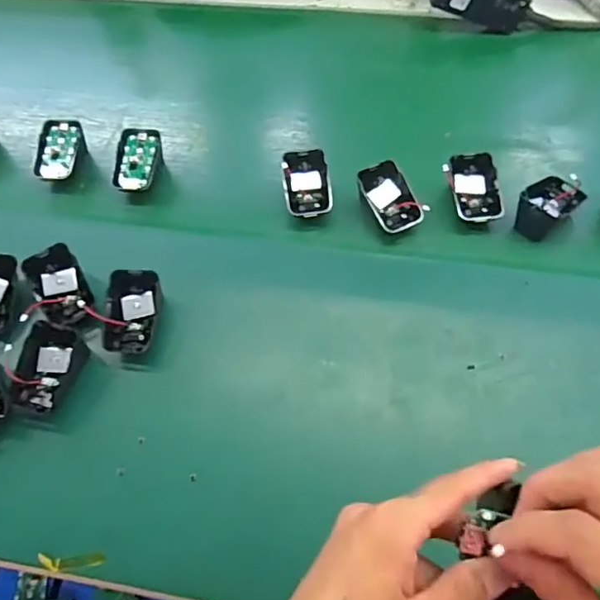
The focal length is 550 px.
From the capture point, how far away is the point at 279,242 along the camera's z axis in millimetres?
552

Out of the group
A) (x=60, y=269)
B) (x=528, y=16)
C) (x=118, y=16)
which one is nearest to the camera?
(x=60, y=269)

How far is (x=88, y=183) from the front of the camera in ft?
1.98

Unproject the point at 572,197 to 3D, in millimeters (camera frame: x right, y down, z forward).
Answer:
(262, -99, 530)

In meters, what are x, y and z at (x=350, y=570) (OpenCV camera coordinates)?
(0.022, 0.120, 0.257)

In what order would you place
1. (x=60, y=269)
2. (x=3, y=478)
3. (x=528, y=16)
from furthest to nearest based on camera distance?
(x=528, y=16), (x=60, y=269), (x=3, y=478)

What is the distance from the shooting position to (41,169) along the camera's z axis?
57.5cm

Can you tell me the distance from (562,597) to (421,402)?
196 mm

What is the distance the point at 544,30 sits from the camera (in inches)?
27.98

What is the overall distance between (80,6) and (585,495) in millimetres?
946

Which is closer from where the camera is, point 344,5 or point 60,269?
point 60,269

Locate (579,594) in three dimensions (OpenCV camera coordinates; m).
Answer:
(0.121, 0.126, 0.251)

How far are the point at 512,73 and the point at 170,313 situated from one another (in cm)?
58.0

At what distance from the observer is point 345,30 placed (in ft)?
2.59

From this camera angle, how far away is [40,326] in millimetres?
458

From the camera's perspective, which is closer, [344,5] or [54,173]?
[54,173]

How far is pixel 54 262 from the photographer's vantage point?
0.49m

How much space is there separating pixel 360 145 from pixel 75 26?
1.694ft

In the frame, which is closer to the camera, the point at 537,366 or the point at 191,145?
the point at 537,366

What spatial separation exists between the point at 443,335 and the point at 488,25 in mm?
460

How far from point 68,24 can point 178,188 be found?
0.48m

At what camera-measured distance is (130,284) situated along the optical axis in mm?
469

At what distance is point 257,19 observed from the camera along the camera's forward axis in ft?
2.61
